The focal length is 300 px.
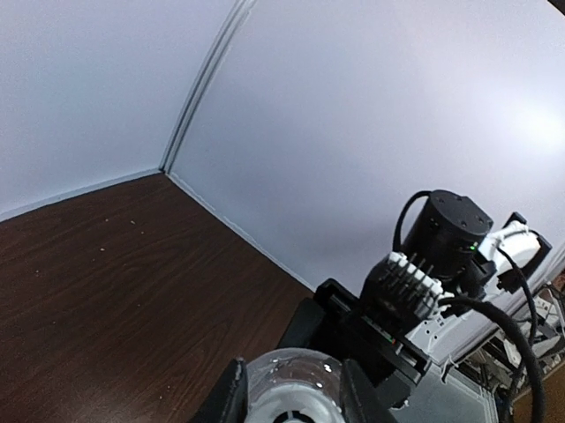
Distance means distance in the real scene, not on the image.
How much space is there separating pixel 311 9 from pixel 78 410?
0.872m

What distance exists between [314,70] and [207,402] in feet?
2.274

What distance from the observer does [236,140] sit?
74.7cm

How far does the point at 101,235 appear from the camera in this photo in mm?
500

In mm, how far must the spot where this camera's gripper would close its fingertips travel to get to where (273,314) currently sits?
524

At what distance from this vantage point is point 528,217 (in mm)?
543

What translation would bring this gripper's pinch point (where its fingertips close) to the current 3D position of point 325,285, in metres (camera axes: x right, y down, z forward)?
(0.024, -0.006, 0.117)

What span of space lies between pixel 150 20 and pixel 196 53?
0.191 meters

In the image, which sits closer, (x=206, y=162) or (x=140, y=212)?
(x=140, y=212)

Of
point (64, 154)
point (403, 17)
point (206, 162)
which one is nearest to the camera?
point (64, 154)

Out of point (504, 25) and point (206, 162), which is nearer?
point (504, 25)

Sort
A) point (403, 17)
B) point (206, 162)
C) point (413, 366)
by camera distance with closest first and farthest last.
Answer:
point (413, 366)
point (403, 17)
point (206, 162)

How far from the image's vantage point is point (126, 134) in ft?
1.997

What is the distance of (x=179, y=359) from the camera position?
0.405 metres

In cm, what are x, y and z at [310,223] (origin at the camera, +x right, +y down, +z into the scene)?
(5.0, 0.7, 74.1)

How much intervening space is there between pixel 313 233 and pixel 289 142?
0.772 feet

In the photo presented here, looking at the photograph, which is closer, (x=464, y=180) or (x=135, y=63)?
(x=135, y=63)

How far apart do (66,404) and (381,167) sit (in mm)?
718

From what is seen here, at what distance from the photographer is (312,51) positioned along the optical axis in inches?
24.23

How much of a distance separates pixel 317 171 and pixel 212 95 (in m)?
0.353

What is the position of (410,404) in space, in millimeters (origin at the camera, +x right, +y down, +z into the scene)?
(276, 423, 552)

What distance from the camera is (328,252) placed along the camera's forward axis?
74.4 cm

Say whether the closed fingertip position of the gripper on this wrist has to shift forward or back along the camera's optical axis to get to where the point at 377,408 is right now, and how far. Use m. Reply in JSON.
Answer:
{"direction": "back", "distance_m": 0.031}

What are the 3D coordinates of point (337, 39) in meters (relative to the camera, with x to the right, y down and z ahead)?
(0.108, -0.416, 0.588)

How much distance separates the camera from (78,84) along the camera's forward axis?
0.406m

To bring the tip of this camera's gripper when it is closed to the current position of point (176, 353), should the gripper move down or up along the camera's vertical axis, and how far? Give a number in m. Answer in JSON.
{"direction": "down", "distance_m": 0.155}

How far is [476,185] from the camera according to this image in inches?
22.61
